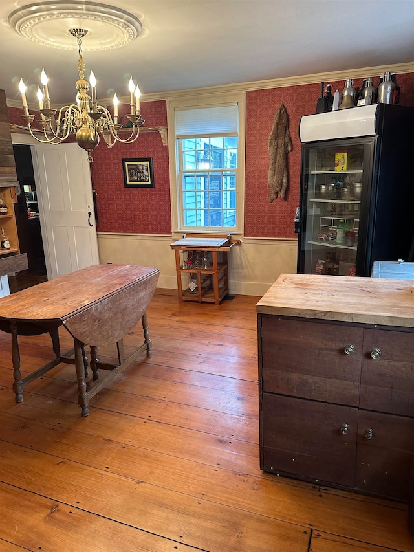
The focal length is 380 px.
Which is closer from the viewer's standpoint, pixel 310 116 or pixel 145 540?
pixel 145 540

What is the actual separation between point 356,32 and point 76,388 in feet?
10.5

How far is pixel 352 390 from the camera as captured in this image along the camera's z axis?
5.04 ft

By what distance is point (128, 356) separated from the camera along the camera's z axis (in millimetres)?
2980

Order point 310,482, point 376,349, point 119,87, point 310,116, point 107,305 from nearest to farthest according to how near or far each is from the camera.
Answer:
point 376,349 → point 310,482 → point 107,305 → point 310,116 → point 119,87

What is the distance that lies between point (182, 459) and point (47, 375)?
142 cm

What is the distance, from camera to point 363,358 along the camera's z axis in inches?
58.4

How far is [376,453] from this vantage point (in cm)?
155

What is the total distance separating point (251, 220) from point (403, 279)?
8.43 ft

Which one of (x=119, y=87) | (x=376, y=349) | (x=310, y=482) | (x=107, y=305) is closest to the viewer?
(x=376, y=349)

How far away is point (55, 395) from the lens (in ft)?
8.43

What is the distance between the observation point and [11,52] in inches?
114

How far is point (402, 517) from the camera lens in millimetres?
1549

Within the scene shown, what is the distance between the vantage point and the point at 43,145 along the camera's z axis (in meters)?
5.02

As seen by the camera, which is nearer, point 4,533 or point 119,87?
point 4,533

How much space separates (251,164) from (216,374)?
2531mm

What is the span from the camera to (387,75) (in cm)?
303

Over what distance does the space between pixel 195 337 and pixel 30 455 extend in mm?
1717

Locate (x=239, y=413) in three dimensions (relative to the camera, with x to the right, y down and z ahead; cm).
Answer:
(20, 84, 230)

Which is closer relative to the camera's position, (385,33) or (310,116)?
(385,33)

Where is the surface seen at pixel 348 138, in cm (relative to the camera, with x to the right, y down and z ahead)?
(116, -112, 307)

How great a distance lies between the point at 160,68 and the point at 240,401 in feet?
9.64

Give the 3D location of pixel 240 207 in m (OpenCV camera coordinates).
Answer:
(0.40, -0.81, 4.43)
